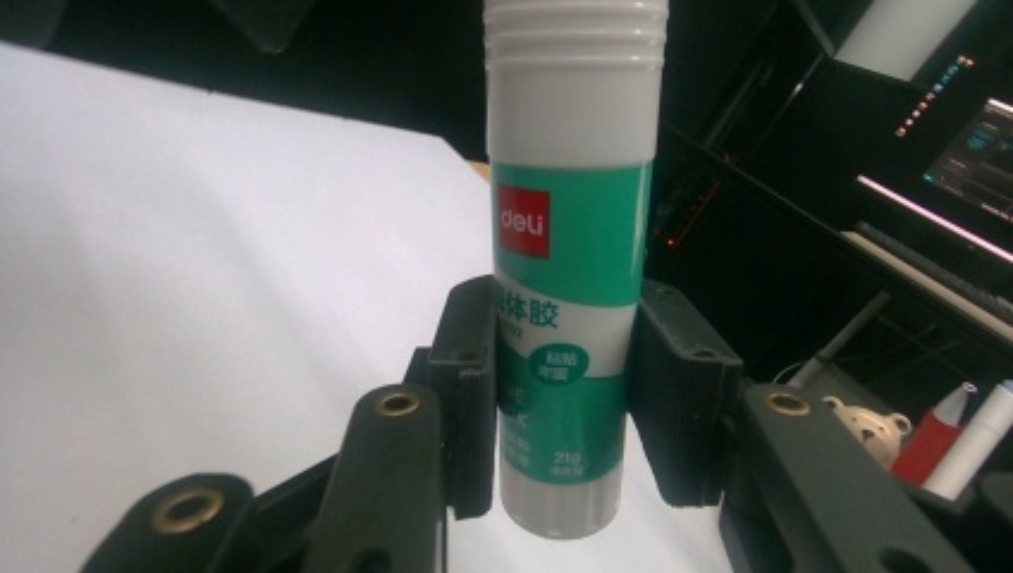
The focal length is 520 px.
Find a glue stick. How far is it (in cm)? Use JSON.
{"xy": [574, 53], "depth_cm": 6.9}
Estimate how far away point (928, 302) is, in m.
0.886
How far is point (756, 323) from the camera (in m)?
1.685
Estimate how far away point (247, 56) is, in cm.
100.9
